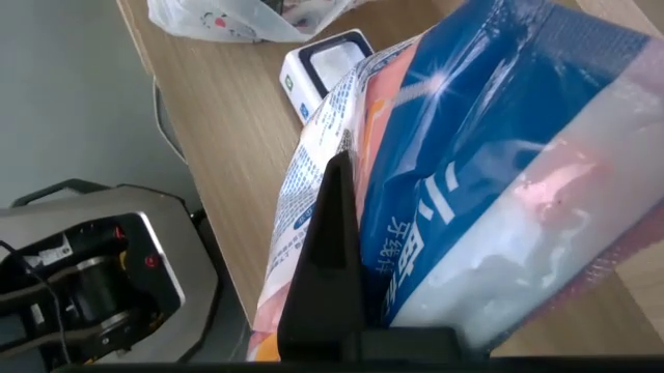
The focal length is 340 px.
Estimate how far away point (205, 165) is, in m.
0.404
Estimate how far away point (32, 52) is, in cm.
110.1
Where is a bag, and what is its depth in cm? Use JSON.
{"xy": [250, 21], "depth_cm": 42.9}
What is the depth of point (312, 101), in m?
0.403
